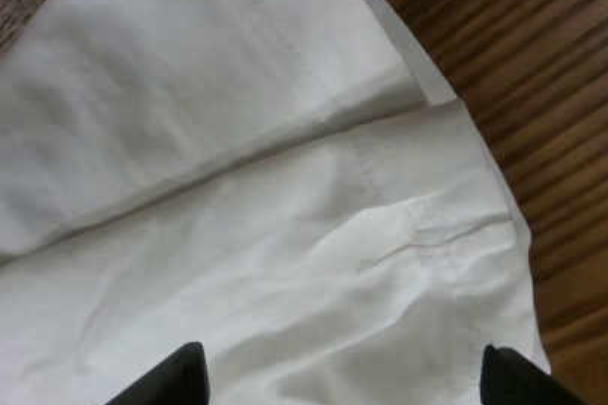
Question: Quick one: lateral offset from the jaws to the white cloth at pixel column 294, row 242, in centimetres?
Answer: Left 1.9cm.

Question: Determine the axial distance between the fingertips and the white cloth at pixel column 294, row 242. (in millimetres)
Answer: 58mm.

